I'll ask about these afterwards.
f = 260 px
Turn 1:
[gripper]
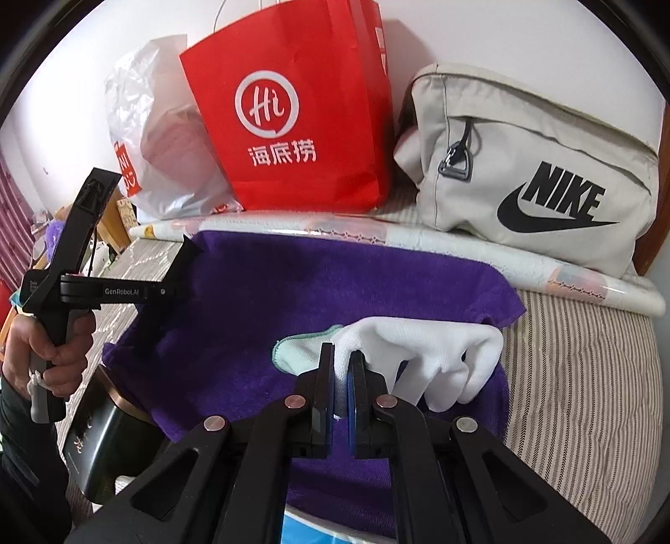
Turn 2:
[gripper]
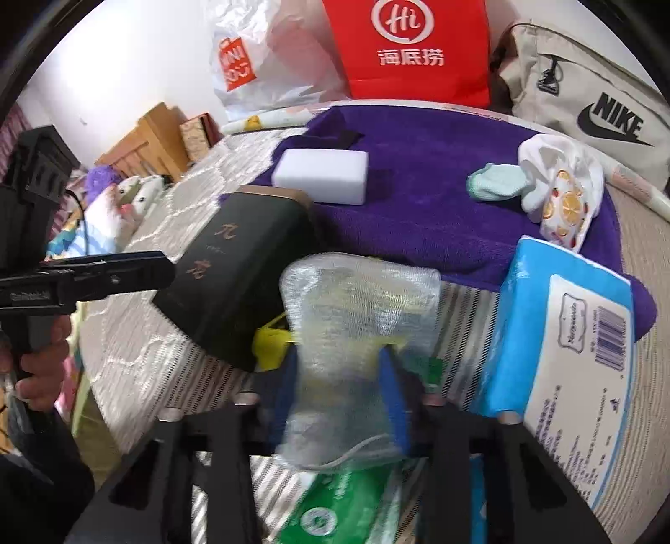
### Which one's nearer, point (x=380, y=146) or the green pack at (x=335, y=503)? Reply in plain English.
It looks like the green pack at (x=335, y=503) is nearer.

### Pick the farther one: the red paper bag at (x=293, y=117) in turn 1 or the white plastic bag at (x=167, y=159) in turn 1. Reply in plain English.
Farther: the white plastic bag

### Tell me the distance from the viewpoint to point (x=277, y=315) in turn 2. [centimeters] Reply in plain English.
It's roughly 16.5 cm from the lens.

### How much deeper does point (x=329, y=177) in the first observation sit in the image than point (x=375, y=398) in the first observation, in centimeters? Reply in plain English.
Point (x=329, y=177) in the first observation is farther by 19.9 cm.

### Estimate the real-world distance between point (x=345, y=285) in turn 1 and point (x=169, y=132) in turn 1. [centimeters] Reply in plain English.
33.6 cm or so.

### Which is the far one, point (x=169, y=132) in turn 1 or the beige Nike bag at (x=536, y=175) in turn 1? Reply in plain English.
point (x=169, y=132) in turn 1

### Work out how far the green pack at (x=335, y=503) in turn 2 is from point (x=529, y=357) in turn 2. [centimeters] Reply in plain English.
Approximately 11.1 cm.

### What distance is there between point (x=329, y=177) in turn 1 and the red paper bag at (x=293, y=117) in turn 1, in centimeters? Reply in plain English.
They're about 8.3 cm apart.

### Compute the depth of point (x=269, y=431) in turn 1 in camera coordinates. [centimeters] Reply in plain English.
The depth is 6.2 cm.

